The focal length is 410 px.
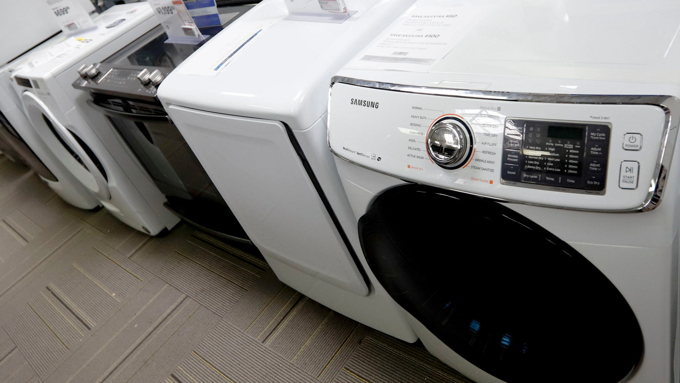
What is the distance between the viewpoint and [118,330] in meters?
1.53

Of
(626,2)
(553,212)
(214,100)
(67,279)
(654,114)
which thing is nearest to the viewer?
(654,114)

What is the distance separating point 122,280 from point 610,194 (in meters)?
1.81

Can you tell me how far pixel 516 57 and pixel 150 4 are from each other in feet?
3.51

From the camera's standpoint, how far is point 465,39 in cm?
67

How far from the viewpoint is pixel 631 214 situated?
46 cm

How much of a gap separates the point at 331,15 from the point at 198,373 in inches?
44.9

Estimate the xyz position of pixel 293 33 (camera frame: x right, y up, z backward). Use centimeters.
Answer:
(-10, 36, -92)

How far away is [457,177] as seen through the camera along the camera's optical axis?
0.55 m

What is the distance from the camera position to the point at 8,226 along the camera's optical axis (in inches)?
88.2

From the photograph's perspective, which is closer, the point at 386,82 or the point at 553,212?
the point at 553,212

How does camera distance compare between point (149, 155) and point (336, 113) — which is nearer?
point (336, 113)

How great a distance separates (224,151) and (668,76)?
2.60 feet

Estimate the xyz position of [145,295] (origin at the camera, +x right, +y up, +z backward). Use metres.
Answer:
(-0.78, -0.42, -1.63)

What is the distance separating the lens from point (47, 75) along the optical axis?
136 centimetres

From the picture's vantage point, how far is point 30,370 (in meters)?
1.49

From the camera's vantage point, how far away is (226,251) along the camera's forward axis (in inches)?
67.4

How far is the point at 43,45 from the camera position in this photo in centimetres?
171

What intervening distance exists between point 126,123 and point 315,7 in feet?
2.70

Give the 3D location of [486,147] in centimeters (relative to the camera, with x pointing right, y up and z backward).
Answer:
(19, 6, -52)

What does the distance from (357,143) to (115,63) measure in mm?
1114

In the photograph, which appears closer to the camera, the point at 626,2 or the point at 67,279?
the point at 626,2

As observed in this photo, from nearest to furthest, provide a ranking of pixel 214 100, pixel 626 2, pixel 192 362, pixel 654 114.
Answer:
pixel 654 114
pixel 626 2
pixel 214 100
pixel 192 362
